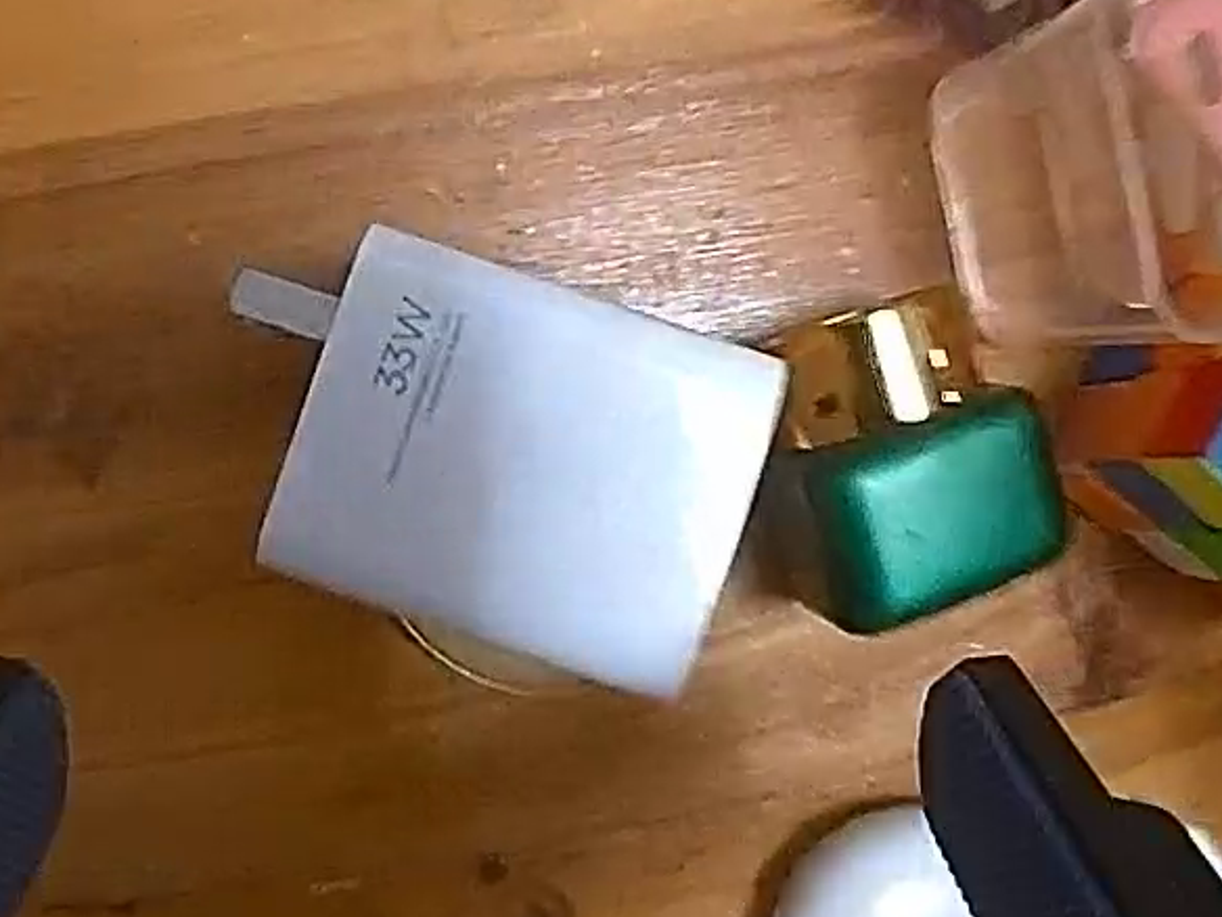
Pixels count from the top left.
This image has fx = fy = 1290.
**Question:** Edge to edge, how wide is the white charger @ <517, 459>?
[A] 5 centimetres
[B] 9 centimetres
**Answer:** A

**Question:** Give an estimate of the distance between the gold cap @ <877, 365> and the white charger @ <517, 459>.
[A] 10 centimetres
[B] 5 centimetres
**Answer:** B

